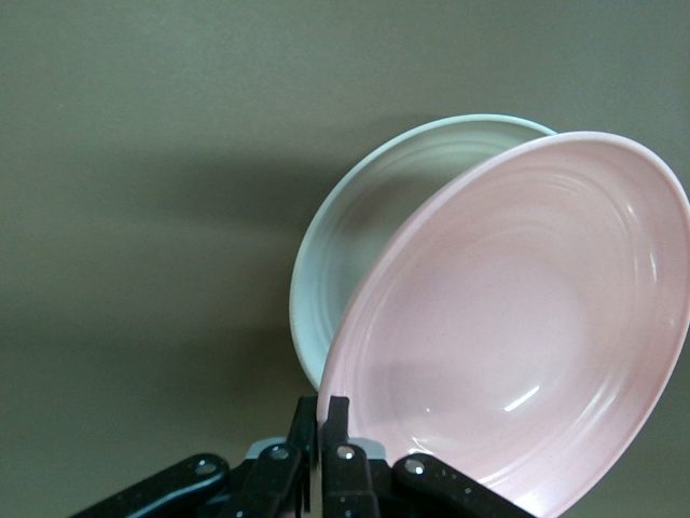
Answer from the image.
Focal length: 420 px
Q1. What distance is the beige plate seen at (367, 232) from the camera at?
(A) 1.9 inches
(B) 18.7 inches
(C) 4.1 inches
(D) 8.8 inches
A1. D

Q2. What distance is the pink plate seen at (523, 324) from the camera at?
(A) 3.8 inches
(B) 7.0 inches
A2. B

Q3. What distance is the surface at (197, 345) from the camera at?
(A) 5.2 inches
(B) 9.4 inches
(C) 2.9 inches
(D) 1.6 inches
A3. B

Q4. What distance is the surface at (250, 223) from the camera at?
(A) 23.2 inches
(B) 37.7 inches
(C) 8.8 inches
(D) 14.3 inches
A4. C

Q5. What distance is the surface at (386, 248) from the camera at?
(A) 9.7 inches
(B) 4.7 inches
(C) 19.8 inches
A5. B

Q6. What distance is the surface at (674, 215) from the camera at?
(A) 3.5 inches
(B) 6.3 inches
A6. B

